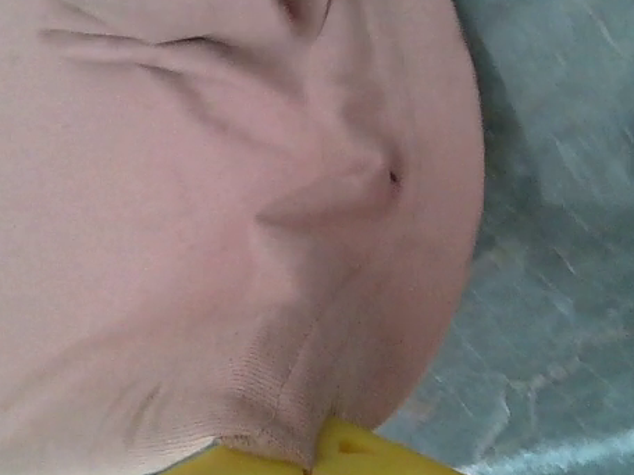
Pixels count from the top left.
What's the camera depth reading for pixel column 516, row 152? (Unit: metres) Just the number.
0.160
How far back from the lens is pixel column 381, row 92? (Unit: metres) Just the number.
0.171
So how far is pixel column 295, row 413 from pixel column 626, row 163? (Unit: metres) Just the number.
0.118
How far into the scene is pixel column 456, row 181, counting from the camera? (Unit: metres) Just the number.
0.155
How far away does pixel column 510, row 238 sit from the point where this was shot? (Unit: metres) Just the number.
0.165
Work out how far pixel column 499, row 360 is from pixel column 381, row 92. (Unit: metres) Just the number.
0.093
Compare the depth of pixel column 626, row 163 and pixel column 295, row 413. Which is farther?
pixel column 626, row 163
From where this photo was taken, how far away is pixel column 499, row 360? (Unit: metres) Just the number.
0.173
